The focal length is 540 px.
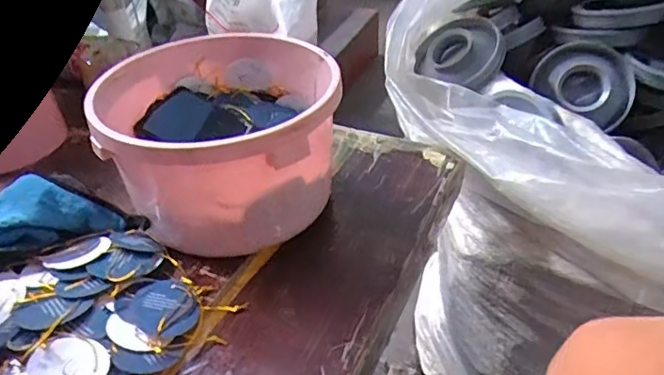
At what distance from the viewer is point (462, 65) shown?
775 mm

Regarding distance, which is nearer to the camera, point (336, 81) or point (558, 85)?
point (336, 81)

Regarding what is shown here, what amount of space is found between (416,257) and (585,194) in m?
0.16

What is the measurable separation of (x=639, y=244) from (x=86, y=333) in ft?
1.53

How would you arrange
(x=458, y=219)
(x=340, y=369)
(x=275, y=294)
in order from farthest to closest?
(x=458, y=219) → (x=275, y=294) → (x=340, y=369)

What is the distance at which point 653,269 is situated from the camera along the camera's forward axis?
490 mm

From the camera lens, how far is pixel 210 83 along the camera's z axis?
58.9 cm

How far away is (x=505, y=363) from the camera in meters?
0.77

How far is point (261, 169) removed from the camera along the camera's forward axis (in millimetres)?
426

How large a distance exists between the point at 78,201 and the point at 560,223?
0.46 m

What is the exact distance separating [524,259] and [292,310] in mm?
326

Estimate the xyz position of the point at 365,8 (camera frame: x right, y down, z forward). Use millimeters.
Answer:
(149, -801, 2404)

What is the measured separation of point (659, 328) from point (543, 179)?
284 millimetres

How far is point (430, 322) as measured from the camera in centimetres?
112.4

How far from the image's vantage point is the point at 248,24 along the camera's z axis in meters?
1.81

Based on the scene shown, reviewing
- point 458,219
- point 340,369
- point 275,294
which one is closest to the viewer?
point 340,369

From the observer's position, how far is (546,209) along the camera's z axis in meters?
0.53

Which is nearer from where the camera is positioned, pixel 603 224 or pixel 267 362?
pixel 267 362

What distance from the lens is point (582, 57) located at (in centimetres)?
77.7

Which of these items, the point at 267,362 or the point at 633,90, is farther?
the point at 633,90

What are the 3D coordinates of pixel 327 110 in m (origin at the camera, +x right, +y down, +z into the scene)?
(-0.004, -0.066, 0.464)

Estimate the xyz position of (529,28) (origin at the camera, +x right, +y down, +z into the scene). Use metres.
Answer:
(0.309, -0.247, 0.839)

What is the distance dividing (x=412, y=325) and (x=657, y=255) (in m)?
0.77
